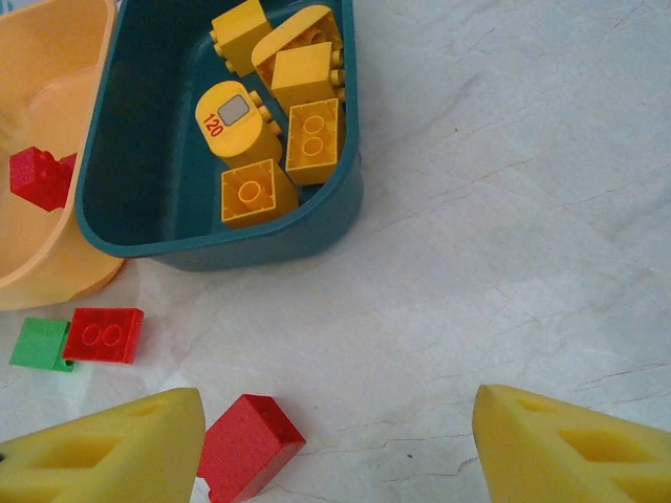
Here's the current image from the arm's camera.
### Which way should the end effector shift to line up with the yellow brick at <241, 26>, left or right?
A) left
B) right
A)

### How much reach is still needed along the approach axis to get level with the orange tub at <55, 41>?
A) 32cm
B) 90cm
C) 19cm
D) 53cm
A)

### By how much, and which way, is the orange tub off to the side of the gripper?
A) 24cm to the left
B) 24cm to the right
A)

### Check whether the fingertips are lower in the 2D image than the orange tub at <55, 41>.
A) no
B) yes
B)

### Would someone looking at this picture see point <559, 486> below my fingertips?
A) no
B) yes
B)

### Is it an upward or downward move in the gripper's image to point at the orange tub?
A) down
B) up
B)

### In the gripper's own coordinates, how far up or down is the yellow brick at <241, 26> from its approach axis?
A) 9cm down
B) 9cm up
B)

